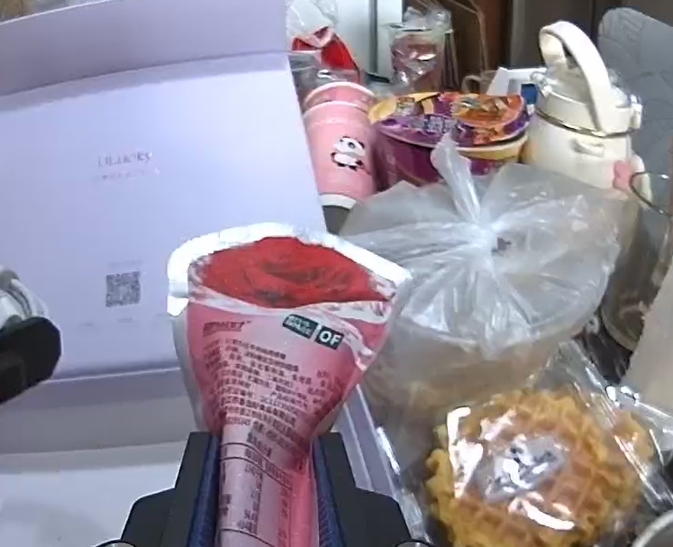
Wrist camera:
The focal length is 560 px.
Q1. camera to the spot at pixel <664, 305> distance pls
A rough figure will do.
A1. 10in

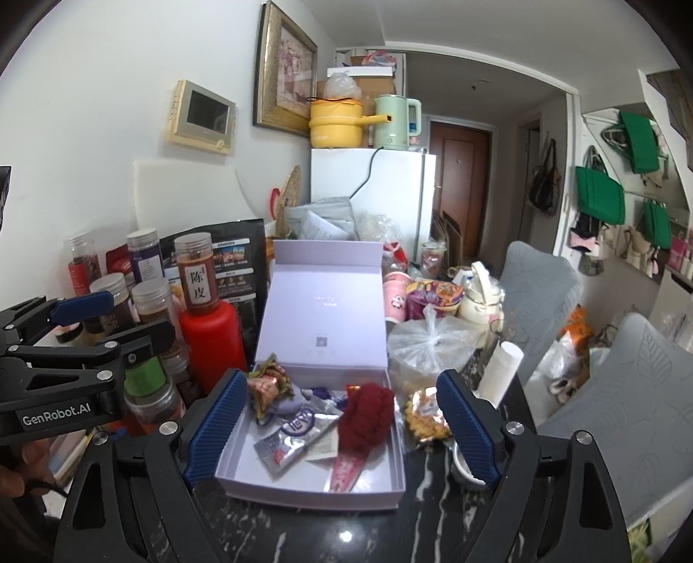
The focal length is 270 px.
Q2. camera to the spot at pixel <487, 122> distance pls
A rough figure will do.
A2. 113in

